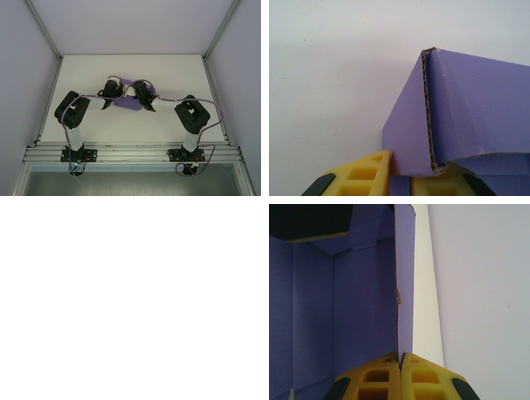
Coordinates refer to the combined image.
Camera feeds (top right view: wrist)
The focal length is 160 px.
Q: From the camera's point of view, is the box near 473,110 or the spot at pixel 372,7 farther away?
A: the spot at pixel 372,7
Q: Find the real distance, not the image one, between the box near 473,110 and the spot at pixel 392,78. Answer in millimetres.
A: 127 mm
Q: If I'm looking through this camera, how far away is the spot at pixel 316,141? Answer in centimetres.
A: 13.2 cm
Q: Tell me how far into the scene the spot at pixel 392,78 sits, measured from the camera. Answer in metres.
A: 0.180 m
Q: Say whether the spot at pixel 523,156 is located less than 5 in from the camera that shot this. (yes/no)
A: no
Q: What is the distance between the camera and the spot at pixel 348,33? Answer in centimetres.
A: 20.2 cm
